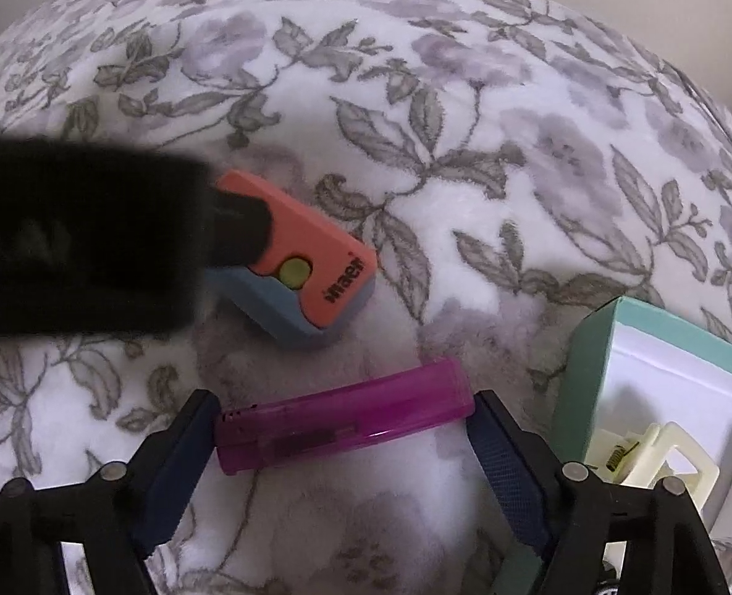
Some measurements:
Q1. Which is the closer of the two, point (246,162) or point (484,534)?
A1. point (484,534)

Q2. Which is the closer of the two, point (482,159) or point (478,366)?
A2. point (478,366)

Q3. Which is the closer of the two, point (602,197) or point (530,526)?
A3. point (530,526)

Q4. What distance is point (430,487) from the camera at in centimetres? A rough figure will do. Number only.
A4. 11

